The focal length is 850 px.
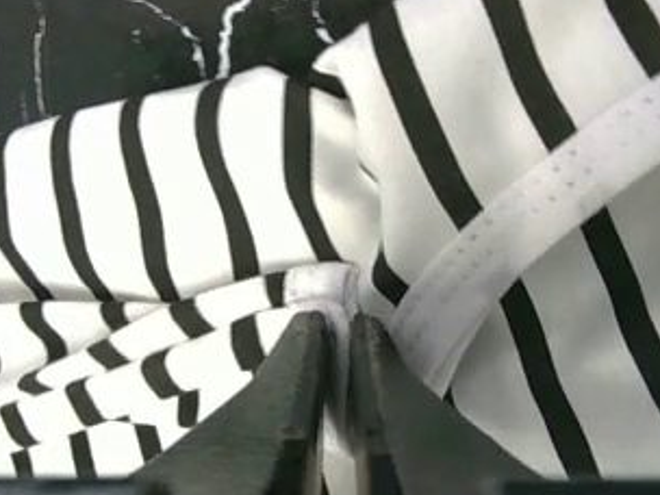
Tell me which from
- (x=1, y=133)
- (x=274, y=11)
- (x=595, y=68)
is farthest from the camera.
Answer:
(x=1, y=133)

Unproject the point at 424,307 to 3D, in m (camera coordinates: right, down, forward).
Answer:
(0.016, 0.010, 0.148)

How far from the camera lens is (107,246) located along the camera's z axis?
17.5cm

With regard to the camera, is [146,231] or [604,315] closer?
[604,315]

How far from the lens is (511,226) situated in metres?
0.141

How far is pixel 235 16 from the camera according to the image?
17.0 centimetres

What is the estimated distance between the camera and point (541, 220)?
139 millimetres

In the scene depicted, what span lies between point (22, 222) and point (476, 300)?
0.098m

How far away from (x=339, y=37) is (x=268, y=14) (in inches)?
0.64

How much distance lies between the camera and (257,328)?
164mm

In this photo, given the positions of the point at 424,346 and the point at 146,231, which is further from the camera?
the point at 146,231

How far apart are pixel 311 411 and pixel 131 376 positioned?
8.2cm

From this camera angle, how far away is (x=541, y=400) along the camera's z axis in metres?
0.149

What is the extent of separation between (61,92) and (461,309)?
103 millimetres

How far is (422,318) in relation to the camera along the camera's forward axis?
148 mm

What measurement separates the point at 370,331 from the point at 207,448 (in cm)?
5.0

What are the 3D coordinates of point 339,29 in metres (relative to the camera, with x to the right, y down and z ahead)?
(0.002, -0.042, 0.161)

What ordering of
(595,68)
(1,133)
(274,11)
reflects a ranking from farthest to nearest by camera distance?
(1,133)
(274,11)
(595,68)

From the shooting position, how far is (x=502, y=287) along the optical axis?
0.143 metres

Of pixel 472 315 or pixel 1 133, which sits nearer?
pixel 472 315

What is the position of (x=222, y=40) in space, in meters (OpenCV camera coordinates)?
(-0.022, -0.042, 0.171)

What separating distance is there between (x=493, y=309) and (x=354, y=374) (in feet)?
0.100

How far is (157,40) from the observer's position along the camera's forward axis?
17.8 centimetres
